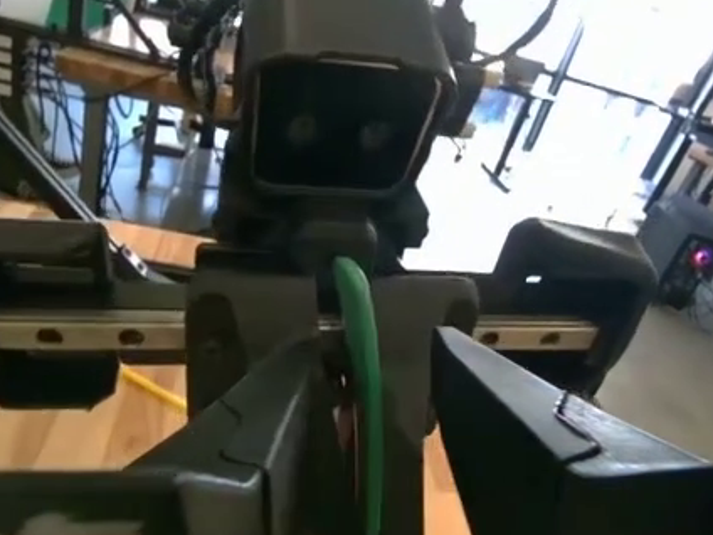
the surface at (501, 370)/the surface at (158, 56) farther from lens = surface at (158, 56)
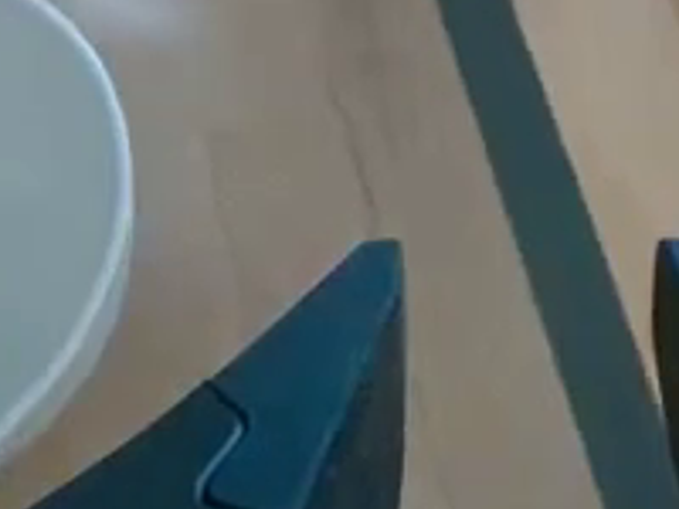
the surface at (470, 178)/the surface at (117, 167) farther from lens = surface at (470, 178)
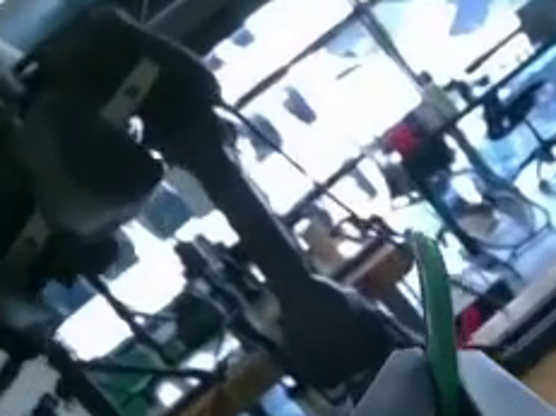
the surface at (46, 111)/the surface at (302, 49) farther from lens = surface at (302, 49)
